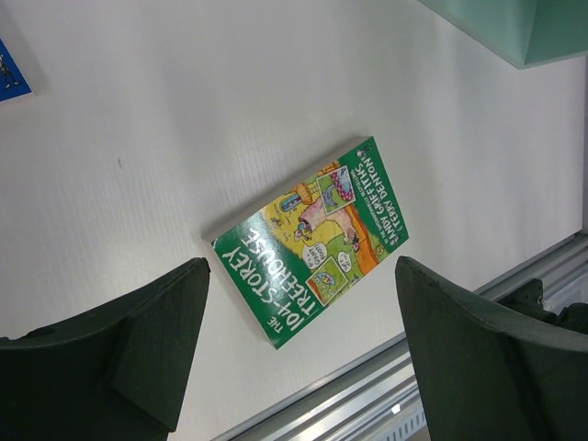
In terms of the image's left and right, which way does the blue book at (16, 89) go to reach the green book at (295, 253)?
right
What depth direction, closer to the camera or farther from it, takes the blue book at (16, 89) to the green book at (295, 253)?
farther
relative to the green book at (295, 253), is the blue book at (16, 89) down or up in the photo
up
